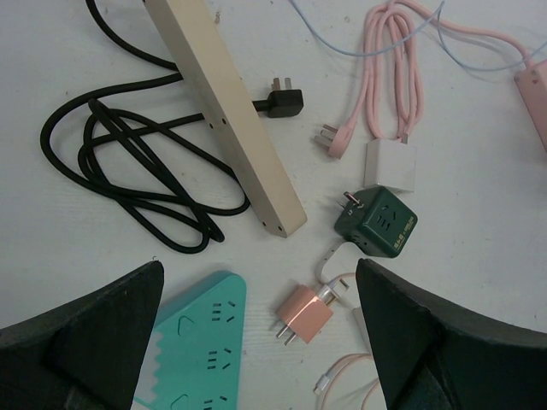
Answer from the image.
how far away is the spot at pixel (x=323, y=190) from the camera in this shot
It's roughly 0.379 m from the lens.
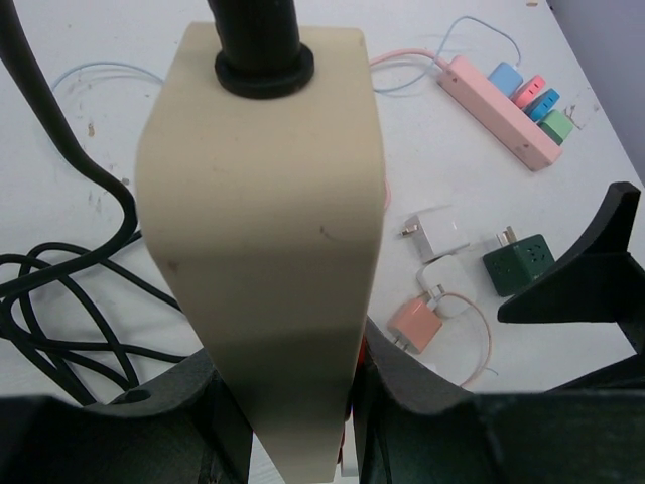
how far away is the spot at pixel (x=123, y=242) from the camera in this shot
It's roughly 0.353 m from the lens.
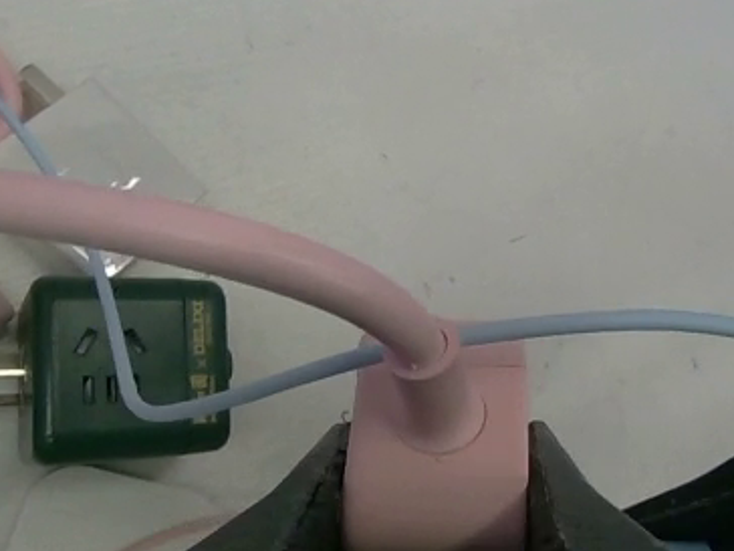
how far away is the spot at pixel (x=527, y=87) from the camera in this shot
It's roughly 0.426 m from the lens.
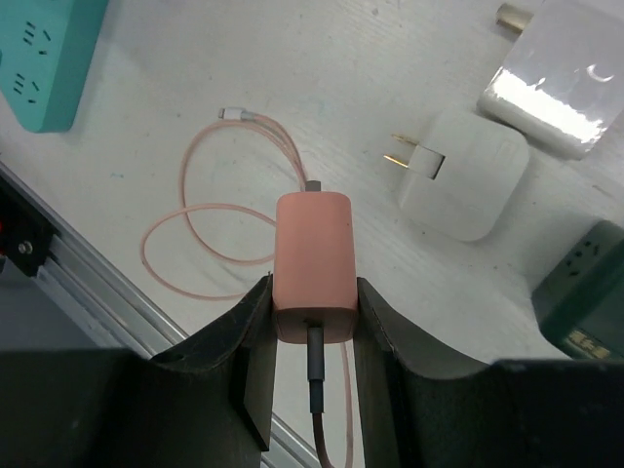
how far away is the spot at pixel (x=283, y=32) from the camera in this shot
It's roughly 0.245 m from the lens.
